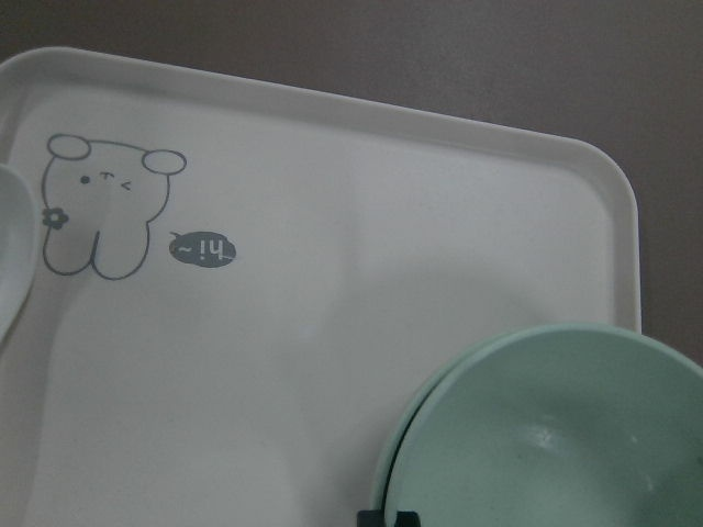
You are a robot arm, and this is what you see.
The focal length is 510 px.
The surface at (298, 356) — depth? (Unit: millimeters) 222 millimetres.
What is the direct line distance between the surface at (216, 65) and the surface at (656, 490)? (Unit: millimeters) 265 millimetres.
Is the surface at (656, 490) less than 500 millimetres out from the lens? Return a boolean. True
depth from camera for the surface at (216, 65)
(Unit: millimeters) 248 millimetres.
What's the camera depth reading for the surface at (375, 144)? (Unit: millimeters) 251 millimetres.
Report the depth value at the surface at (512, 464). (Unit: millimeters) 205 millimetres.
